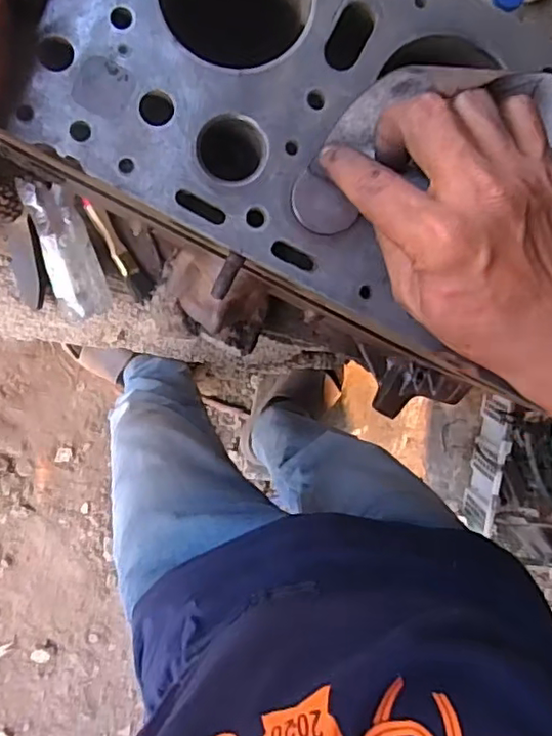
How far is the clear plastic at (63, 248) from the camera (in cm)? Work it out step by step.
Endpoints: (39, 181), (88, 318)
Physical size ≈ 18.8 cm
Size in the image = sqrt((88 - 39)^2 + (318 - 181)^2) = 145 px
Focal length ≈ 630 px
Depth = focal length * physical size / size in the image = 630 * 18.8 / 145 = 81.7 cm
